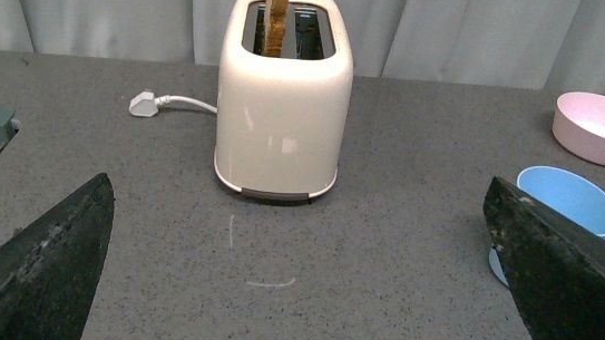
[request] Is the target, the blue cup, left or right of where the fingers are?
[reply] Right
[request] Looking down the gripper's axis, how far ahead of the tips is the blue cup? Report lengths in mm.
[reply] About 234 mm
